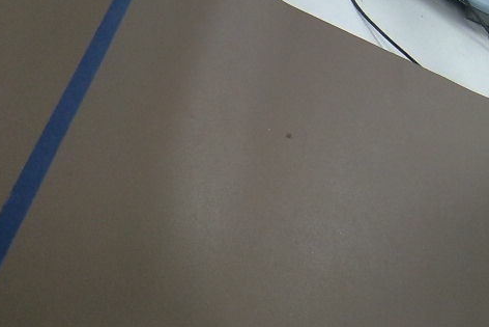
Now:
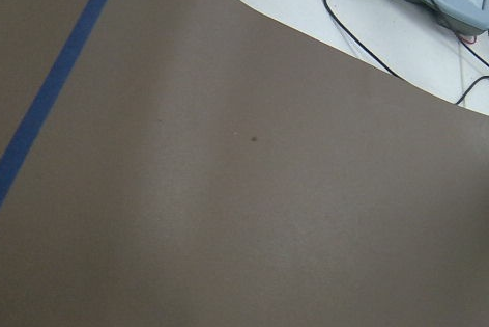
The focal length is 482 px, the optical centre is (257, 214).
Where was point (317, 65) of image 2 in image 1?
[352, 59]
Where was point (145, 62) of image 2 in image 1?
[176, 56]
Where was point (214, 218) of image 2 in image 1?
[250, 218]
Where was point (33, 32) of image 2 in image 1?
[62, 25]
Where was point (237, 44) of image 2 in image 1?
[270, 37]
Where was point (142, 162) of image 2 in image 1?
[175, 159]
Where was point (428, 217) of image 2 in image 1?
[471, 217]
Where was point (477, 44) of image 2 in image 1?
out of view
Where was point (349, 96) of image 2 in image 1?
[385, 90]
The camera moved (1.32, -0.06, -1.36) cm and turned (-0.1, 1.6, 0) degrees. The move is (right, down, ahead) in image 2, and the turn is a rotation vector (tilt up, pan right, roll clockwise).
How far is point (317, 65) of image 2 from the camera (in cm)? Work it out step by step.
Match in image 1: (352, 59)
Lens distortion: small
Corrected for the turn = (352, 59) rotated by (0.1, -1.6, 0) degrees = (338, 59)
Shift in x = 338 − 317 = 21 px
Pixels from centre = 338 − 257 = 81 px
Depth = (focal length × move right − pixels from centre × move ahead) ÷ shift = (482 × 1.32 − 81 × (-1.36)) ÷ 21 = (636.24 − (-110.16)) ÷ 21 = 746.4 ÷ 21 = 35.5 cm
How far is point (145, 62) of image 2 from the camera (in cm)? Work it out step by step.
Match in image 1: (176, 56)
Lens distortion: small
Corrected for the turn = (176, 56) rotated by (0.1, -1.6, 0) degrees = (162, 54)
Shift in x = 162 − 145 = 17 px
Pixels from centre = 162 − 257 = -95 px
Depth = (focal length × move right − pixels from centre × move ahead) ÷ shift = (482 × 1.32 − (-95) × (-1.36)) ÷ 17 = (636.24 − 129.2) ÷ 17 = 507.04 ÷ 17 = 29.8 cm
